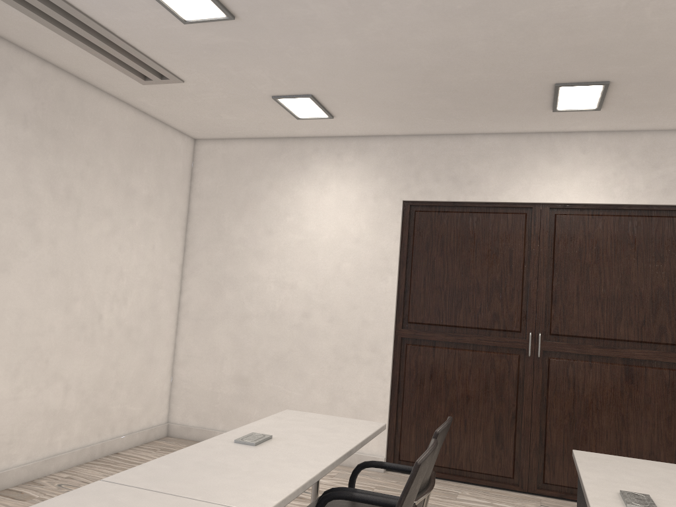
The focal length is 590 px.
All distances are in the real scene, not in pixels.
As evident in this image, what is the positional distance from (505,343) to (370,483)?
61.7 inches

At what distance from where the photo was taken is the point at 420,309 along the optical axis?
507 centimetres

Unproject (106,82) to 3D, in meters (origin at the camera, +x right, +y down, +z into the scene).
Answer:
(-1.75, -1.30, 4.43)

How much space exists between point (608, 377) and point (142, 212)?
13.5 feet

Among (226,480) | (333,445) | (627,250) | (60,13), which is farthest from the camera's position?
(627,250)

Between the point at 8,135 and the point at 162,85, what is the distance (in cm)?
112

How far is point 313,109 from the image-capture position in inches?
184

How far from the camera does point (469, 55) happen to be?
3.50 metres

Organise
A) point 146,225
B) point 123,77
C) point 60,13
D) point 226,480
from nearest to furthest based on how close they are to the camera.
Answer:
point 226,480 < point 60,13 < point 123,77 < point 146,225

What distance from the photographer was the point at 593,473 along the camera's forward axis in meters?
2.40

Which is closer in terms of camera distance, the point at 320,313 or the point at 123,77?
the point at 123,77

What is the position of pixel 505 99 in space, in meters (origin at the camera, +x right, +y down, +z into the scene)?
(1.19, -1.10, 4.17)

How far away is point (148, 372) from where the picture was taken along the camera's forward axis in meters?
5.36

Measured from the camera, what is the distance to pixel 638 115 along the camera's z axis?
14.1ft

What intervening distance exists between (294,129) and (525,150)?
6.63ft

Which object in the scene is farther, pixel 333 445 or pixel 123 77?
pixel 123 77

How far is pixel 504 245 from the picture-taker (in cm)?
490

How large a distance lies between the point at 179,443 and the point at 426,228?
9.82 ft

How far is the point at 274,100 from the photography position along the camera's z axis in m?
4.51

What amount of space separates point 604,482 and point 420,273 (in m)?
2.92

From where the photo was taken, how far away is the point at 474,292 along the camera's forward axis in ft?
16.2

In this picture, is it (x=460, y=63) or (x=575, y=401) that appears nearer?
(x=460, y=63)

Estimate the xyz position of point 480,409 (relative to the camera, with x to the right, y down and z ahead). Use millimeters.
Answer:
(1179, 1285, 4828)
